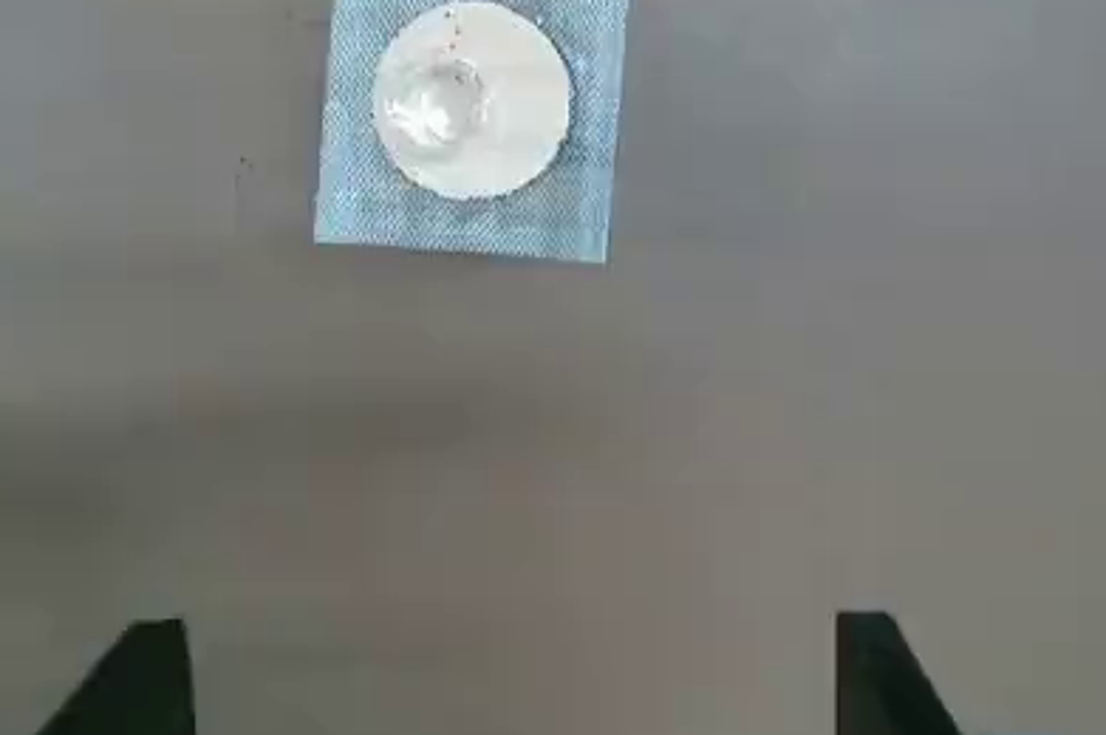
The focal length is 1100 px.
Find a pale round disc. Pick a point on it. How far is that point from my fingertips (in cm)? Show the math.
Where the fingertips would meet: pixel (523, 622), depth ~ 15.6 cm
Pale round disc: pixel (470, 91), depth ~ 45.9 cm
Forward = object depth - fingertip depth = 45.9 - 15.6 = 30.3 cm
Right of the fingertips ~ -3.9 cm
Down from the fingertips ~ -11.6 cm
Straight-line distance = sqrt(forward**2 + right**2 + down**2) = sqrt(30.3**2 + (-3.9)**2 + (-11.6)**2) = 32.7 cm
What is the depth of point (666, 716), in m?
0.624
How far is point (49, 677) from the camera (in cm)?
63.1
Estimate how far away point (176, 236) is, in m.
0.599
